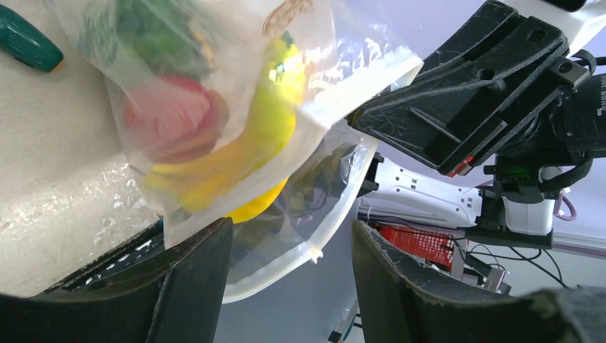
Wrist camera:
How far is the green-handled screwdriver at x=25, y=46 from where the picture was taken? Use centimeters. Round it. 22 centimeters
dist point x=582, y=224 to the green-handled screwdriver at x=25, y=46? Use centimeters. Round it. 89 centimeters
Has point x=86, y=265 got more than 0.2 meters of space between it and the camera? yes
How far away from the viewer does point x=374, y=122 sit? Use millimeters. 179 millimeters
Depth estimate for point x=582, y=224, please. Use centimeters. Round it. 63 centimeters
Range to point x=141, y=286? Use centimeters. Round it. 7 centimeters
